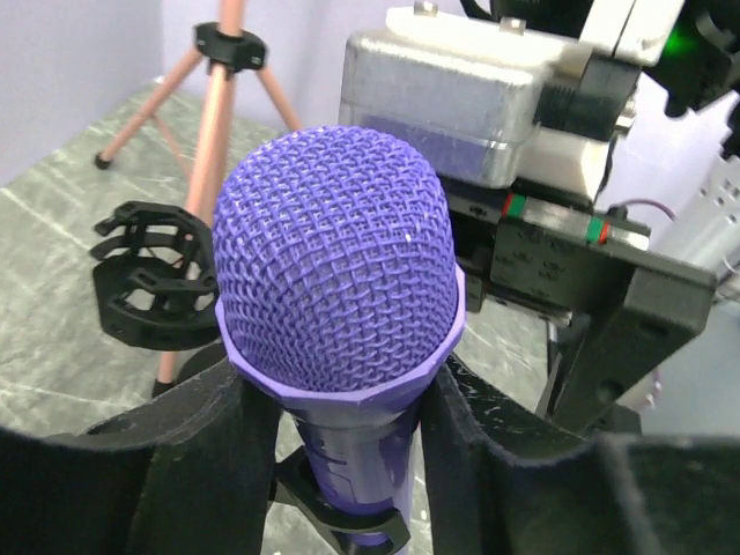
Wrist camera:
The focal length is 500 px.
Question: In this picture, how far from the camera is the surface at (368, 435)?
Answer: 0.107 m.

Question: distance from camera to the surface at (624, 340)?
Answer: 0.144 m.

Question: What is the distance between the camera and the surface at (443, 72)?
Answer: 0.098 m.

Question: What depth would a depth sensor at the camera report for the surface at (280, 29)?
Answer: 0.753 m.

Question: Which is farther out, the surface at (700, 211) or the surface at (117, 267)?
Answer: The surface at (700, 211).

